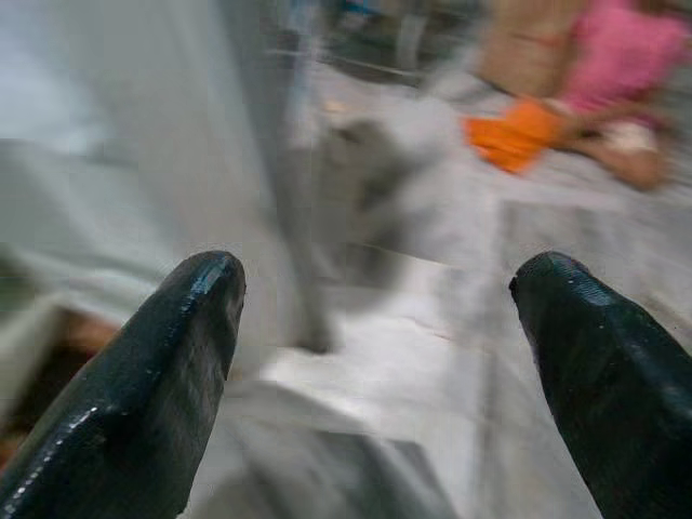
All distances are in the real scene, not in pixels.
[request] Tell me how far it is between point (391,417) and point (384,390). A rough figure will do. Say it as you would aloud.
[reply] fifty-two millimetres
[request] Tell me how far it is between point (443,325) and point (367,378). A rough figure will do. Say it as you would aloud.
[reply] one hundred ninety-six millimetres
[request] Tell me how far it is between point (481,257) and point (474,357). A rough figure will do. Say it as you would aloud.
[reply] two hundred fifty millimetres
